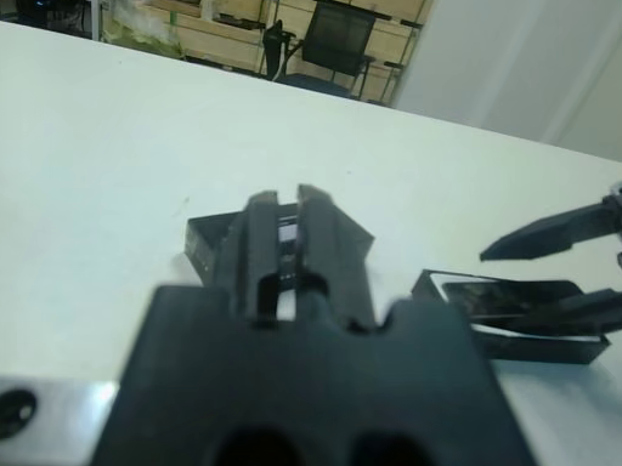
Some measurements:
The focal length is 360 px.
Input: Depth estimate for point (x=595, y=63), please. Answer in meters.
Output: approx. 2.283 meters
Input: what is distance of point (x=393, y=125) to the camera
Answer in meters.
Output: approx. 0.609 meters
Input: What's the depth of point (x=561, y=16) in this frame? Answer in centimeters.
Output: approx. 218.1 centimeters
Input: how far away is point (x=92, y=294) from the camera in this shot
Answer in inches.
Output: approx. 6.8 inches
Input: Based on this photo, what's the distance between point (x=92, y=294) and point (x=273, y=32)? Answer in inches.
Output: approx. 91.1 inches
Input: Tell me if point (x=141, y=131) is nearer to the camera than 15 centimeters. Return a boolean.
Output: false
